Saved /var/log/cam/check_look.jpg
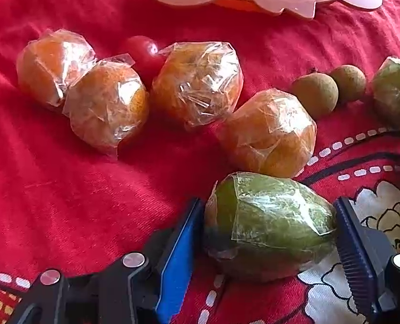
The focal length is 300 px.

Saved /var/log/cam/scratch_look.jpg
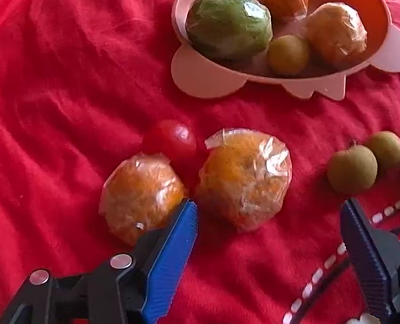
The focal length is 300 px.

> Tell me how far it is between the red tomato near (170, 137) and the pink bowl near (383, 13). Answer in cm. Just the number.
17.0
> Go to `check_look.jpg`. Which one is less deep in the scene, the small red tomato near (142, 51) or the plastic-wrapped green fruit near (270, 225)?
plastic-wrapped green fruit
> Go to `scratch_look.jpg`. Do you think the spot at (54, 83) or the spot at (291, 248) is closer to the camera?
spot at (291, 248)
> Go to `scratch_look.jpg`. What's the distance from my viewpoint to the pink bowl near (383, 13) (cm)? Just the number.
15.9
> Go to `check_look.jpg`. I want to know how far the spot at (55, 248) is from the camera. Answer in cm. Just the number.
10.6
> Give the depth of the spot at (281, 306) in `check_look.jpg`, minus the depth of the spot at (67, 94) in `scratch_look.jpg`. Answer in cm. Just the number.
-6.9
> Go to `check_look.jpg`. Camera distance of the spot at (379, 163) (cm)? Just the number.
13.4
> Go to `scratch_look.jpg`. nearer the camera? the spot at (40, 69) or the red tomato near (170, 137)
red tomato near (170, 137)
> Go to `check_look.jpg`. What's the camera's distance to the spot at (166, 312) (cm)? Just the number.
7.5
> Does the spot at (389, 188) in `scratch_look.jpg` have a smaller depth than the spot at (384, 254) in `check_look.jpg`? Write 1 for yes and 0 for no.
0
